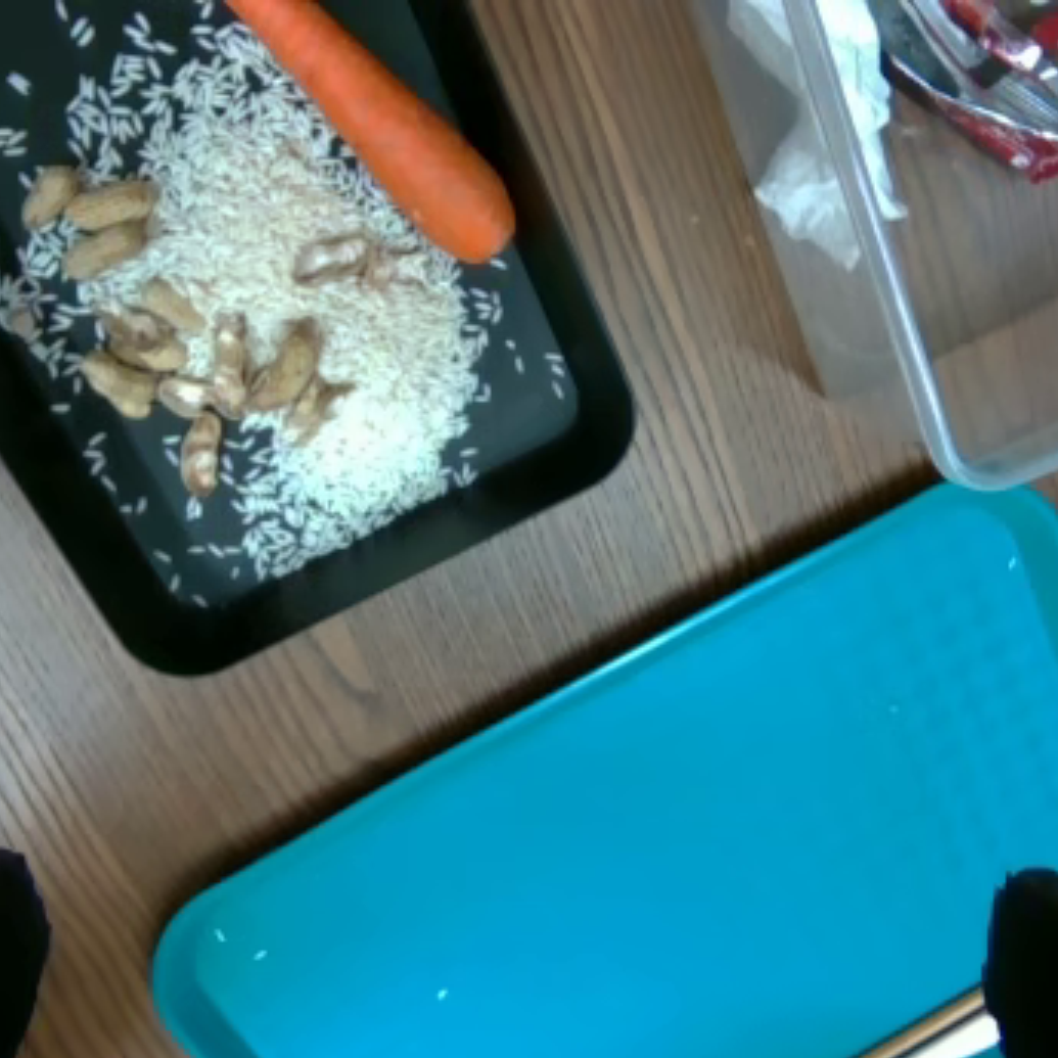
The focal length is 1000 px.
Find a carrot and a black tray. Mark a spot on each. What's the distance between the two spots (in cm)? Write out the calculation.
Carrot: pixel (430, 170), depth ≈ 31.0 cm
Black tray: pixel (197, 614), depth ≈ 36.0 cm
Gap across the image ≈ 16.7 cm
Depth gap = 36.0 − 31.0 = 5.0 cm
Total distance = √(gap across the image² + depth gap²) = √(16.7² + 5.0²) = 17.4 cm
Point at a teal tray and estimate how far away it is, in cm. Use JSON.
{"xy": [648, 906], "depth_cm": 43.2}
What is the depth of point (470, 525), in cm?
35.8
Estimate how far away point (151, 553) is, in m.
0.352
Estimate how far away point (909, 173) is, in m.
0.363
